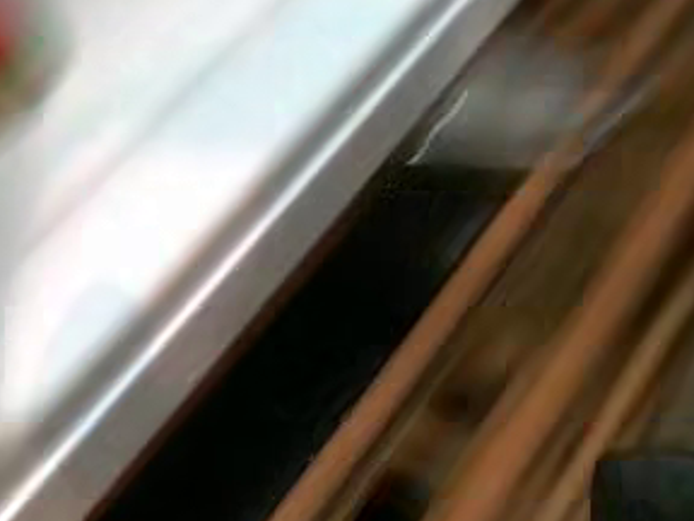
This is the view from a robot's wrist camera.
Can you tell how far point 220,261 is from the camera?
About 19 cm.
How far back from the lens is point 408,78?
I'd estimate 23 cm.
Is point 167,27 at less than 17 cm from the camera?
no
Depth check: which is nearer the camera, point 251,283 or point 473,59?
Point 251,283, it seems.
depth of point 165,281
18 cm from the camera.
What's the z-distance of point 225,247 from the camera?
It's roughly 19 cm from the lens.
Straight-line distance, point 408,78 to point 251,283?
Straight line: 6 cm.
